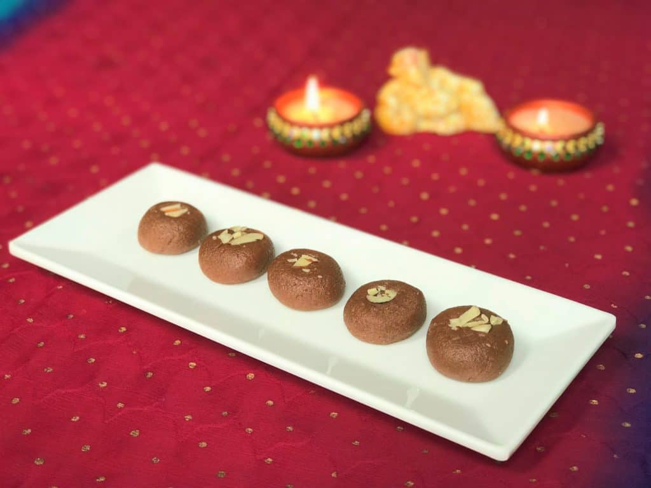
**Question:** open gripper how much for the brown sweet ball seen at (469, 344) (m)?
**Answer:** Approx. 0.045 metres

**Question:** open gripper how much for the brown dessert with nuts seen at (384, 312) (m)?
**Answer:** Approx. 0.045 metres

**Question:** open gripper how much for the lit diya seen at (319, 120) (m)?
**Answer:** Approx. 0.074 metres

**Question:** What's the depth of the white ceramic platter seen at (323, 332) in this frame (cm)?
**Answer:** Approx. 62.5 centimetres

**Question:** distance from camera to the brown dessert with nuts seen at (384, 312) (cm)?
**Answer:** Approx. 60.8 centimetres

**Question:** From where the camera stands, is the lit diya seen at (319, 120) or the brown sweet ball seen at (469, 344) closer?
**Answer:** The brown sweet ball

